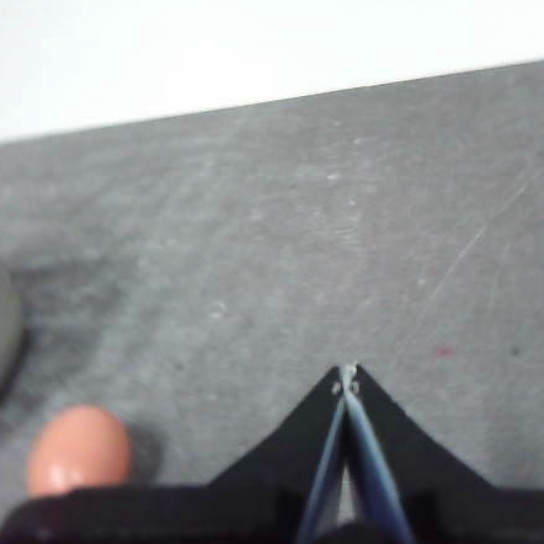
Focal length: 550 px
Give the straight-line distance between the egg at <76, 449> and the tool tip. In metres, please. 0.16 m
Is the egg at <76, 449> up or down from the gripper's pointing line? down
